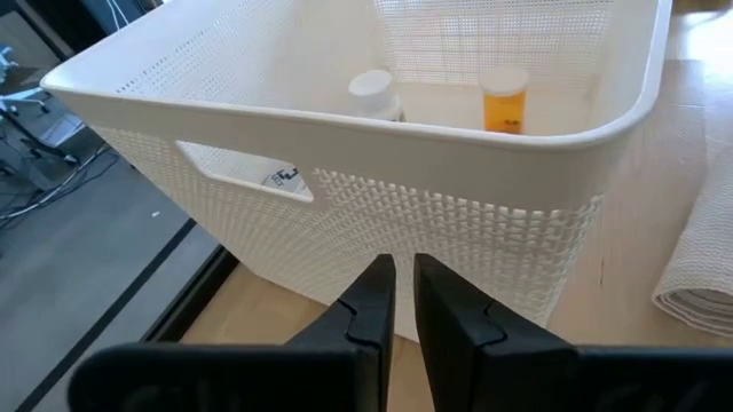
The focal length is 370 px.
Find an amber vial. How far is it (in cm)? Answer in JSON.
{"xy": [499, 96], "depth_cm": 35.5}
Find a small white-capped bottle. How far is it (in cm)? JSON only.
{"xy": [375, 97], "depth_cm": 33.9}
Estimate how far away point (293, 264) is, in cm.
24.9
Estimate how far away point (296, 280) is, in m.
0.286
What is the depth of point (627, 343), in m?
0.253
